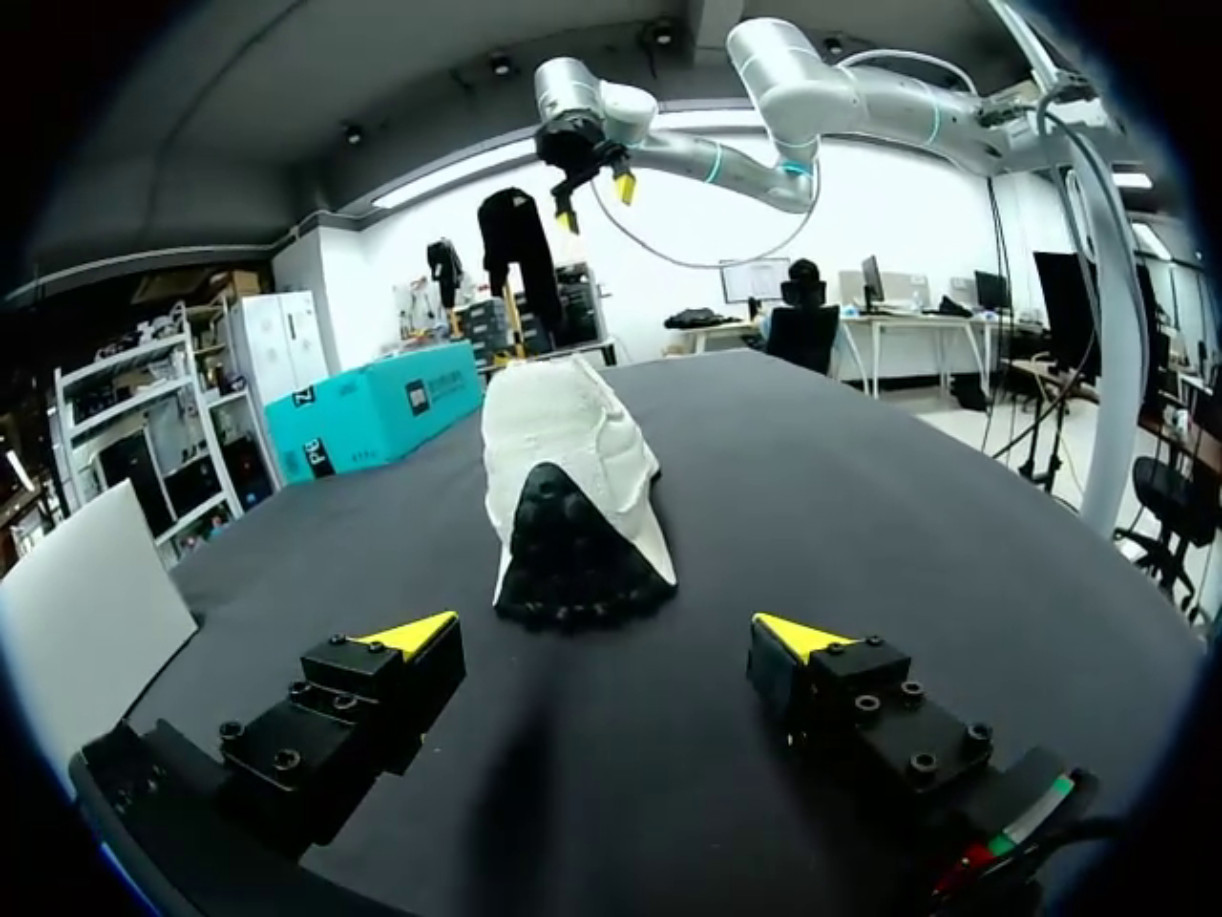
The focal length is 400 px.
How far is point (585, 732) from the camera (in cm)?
12.4
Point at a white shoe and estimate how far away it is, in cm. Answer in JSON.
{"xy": [569, 463], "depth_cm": 15.9}
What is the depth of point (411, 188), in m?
2.510
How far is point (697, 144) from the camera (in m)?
0.579
